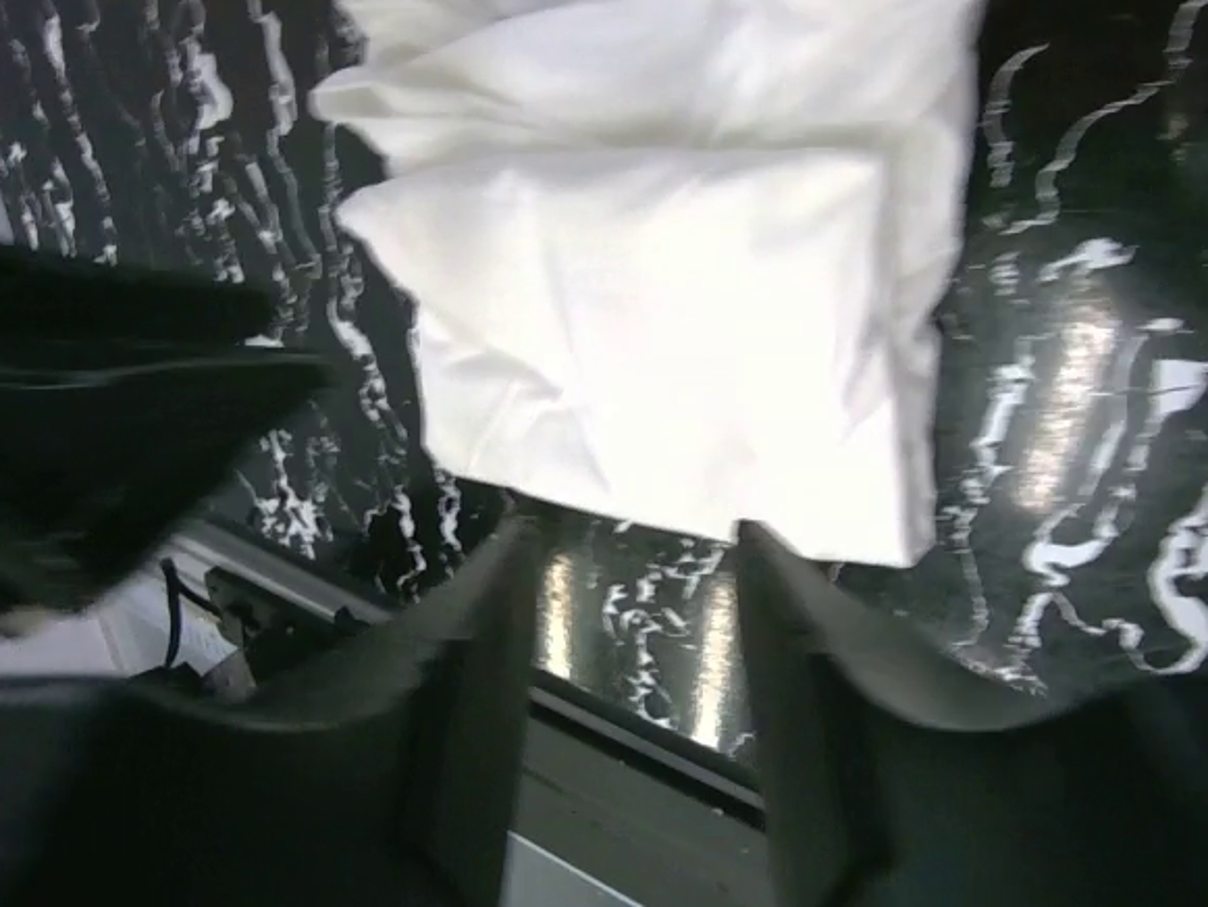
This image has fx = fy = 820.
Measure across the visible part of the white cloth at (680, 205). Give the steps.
True size ≈ 21.6 cm
Endpoints: (387, 162), (957, 246)
Size in pixels = √((957 − 387)² + (246 − 162)²) = 576 px
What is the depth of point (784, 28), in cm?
23.5
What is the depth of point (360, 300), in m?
0.416
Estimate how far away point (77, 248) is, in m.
0.521
